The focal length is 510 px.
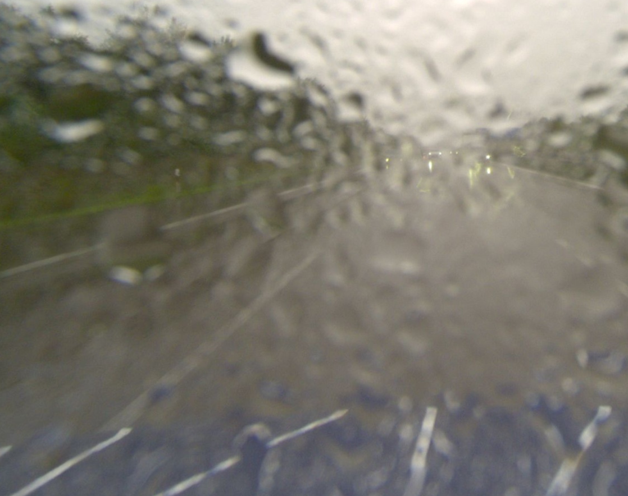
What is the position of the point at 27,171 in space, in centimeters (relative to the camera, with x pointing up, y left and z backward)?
(283, 929, -1987)

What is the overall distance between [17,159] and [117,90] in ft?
35.7

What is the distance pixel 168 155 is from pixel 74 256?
19.5 metres

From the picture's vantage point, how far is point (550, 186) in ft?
59.6

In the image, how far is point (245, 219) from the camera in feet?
43.7

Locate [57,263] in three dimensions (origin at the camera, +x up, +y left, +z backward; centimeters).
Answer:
(-12, 380, -933)

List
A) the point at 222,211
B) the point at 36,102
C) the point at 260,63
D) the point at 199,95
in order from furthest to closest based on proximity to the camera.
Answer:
the point at 260,63 > the point at 199,95 > the point at 36,102 > the point at 222,211

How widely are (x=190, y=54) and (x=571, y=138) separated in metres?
26.5

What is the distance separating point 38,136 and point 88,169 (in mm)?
2045

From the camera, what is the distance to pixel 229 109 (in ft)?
144

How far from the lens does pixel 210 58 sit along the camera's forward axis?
3949 cm

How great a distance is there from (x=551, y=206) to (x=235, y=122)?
33240mm

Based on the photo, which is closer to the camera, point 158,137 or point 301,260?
point 301,260

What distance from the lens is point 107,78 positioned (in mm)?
27664

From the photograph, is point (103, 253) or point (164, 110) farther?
point (164, 110)

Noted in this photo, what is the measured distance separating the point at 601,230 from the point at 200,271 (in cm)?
680

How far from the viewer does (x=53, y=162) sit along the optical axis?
70.5ft

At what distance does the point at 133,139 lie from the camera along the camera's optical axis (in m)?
25.6

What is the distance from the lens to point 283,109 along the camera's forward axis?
173 ft

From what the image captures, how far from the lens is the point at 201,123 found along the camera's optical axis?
127 feet

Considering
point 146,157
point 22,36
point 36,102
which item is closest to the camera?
point 22,36

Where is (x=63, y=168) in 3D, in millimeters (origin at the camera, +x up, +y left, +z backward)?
(3229, 8973, -21640)

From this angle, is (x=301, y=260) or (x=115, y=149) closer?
(x=301, y=260)
